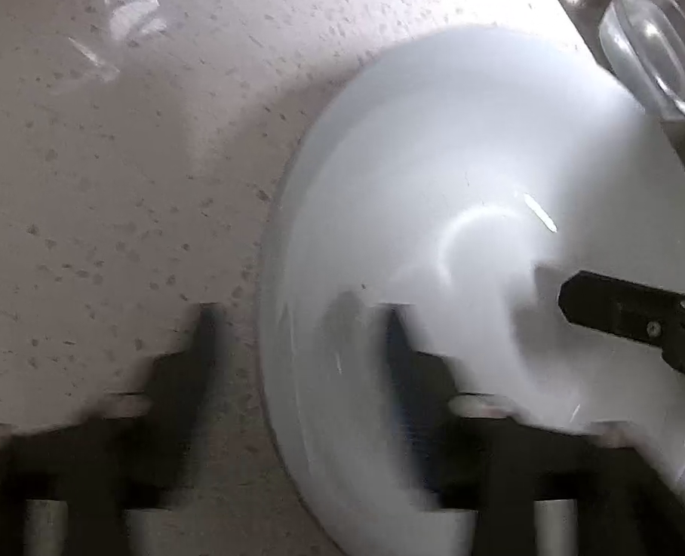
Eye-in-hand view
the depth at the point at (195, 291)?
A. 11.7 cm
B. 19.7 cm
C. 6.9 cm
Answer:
A. 11.7 cm
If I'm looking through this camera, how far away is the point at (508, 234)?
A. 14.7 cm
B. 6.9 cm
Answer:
A. 14.7 cm
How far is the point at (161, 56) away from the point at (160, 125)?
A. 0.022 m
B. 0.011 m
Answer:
A. 0.022 m
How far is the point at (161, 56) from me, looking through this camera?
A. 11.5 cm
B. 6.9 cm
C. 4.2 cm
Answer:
A. 11.5 cm
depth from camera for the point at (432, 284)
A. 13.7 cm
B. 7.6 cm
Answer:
A. 13.7 cm
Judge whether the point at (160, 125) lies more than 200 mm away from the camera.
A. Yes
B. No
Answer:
B. No
